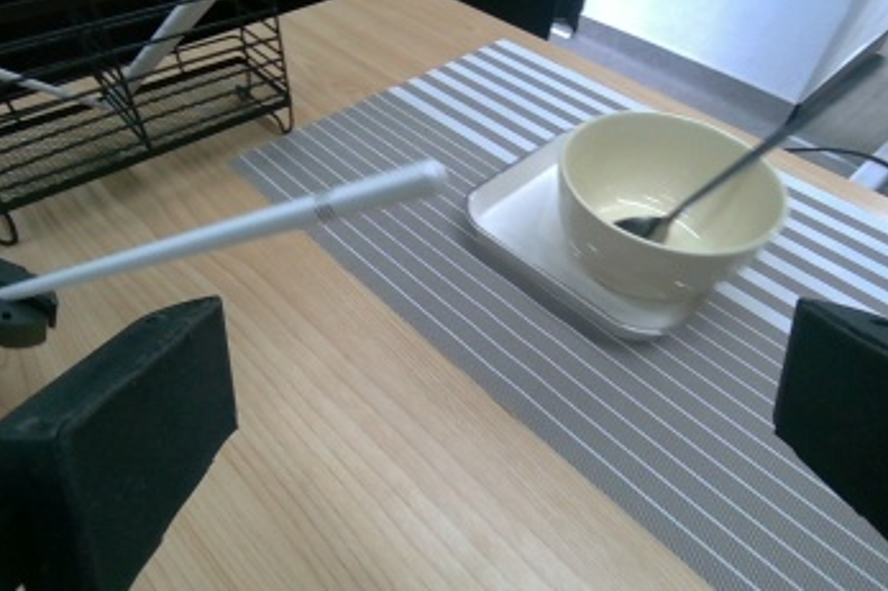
left or right: which way does the rack at (21, 141) go to reach the bowl at (638, 159)?

Right

Is the width of the bowl at (638, 159) over 8cm? (yes/no)

Yes

